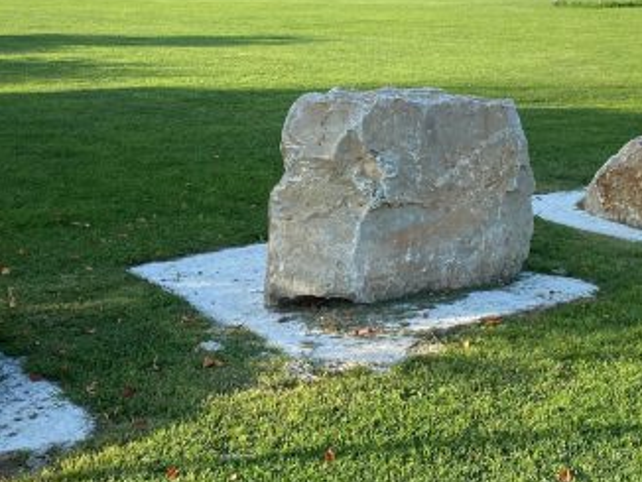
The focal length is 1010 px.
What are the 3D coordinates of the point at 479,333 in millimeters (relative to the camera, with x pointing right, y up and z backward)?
(766, -440, -4946)

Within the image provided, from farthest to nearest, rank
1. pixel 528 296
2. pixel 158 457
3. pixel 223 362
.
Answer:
pixel 528 296, pixel 223 362, pixel 158 457

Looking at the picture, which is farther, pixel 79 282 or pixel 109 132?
pixel 109 132

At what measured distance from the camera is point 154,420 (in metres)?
4.02

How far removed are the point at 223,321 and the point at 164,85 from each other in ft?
32.3

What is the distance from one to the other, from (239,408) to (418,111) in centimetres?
196

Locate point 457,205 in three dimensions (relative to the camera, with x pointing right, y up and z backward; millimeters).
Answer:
(744, 197, -5493)

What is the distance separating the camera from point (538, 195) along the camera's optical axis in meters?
7.83

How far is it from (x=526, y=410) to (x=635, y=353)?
0.86m

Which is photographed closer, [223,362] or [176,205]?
[223,362]

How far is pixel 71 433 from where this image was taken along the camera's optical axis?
12.9 ft

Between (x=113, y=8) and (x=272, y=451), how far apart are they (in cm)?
3604

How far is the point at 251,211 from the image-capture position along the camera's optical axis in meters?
7.45

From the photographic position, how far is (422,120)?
5.29 m

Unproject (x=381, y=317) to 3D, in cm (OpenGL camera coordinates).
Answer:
(31, -39, -522)

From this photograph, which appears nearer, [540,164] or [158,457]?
[158,457]

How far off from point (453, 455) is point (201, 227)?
362 centimetres

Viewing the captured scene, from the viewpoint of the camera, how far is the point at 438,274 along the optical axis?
18.2ft

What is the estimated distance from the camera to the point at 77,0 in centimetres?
4606

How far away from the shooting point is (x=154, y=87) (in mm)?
14251

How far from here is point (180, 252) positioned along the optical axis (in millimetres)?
6380

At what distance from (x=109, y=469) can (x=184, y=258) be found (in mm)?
2736

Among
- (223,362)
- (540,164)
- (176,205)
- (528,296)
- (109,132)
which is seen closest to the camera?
(223,362)
